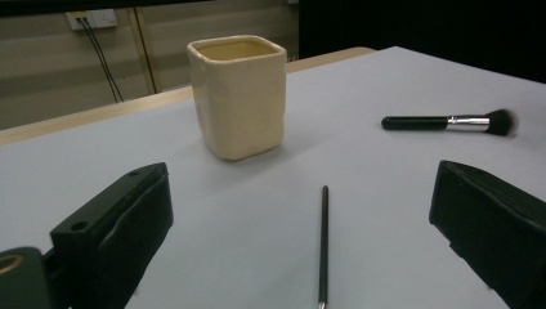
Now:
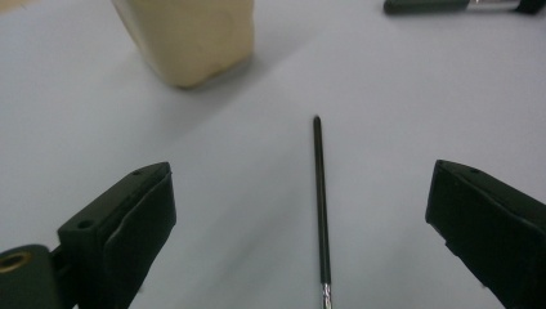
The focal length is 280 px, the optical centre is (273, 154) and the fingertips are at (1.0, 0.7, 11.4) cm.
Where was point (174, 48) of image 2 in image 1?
[228, 128]
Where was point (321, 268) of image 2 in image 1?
[320, 291]
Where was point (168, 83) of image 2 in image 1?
[218, 156]
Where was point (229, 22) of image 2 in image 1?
[267, 118]
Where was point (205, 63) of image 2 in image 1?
[246, 144]
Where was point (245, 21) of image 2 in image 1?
[277, 119]
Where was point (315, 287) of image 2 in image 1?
[313, 305]
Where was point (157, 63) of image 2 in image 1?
[215, 140]
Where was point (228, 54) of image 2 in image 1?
[263, 142]
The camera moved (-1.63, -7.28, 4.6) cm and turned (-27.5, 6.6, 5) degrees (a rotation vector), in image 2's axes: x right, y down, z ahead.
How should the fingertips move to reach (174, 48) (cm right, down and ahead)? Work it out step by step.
Same point in image 1: (228, 128)
Lens distortion: small
Without the rotation = (228, 128) rotated by (27.5, -6.6, -5) degrees = (173, -23)
Shift in y = -23 - 48 = -71 px
Pixels from centre = -23 - 154 = -177 px
Depth = (focal length × move down - pixels from centre × move ahead) / shift = (280 × (-7.28) - (-177) × 4.6) / (-71) = (-2038.4 - (-814.2)) / (-71) = -1224.2 / (-71) = 17.2 cm
Right of the camera = (x - centre x) × depth / focal length = (174 - 273) × 17.2 / 280 = -6.1 cm
Down from the camera = (y - centre y) × depth / focal length = (48 - 154) × 17.2 / 280 = -6.5 cm
From the fingertips = (right, down, depth) - fingertips = (-6.1, -6.5, 17.2) - (1.0, 0.7, 11.4) = (-7.1, -7.2, 5.8) cm
Is that point where the fingertips would close? no
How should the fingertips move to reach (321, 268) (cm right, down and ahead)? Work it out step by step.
Same point in image 1: (320, 291)
Lens distortion: small
Without the rotation = (320, 291) rotated by (27.5, -6.6, -5) degrees = (289, 144)
Shift in y = 144 - 268 = -124 px
Pixels from centre = 144 - 154 = -10 px
Depth = (focal length × move down - pixels from centre × move ahead) / shift = (280 × (-7.28) - (-10) × 4.6) / (-124) = (-2038.4 - (-46)) / (-124) = -1992.4 / (-124) = 16.1 cm
Right of the camera = (x - centre x) × depth / focal length = (321 - 273) × 16.1 / 280 = 2.8 cm
Down from the camera = (y - centre y) × depth / focal length = (268 - 154) × 16.1 / 280 = 6.6 cm
From the fingertips = (right, down, depth) - fingertips = (2.8, 6.6, 16.1) - (1.0, 0.7, 11.4) = (1.8, 5.9, 4.7) cm
Is that point where the fingertips would close? no
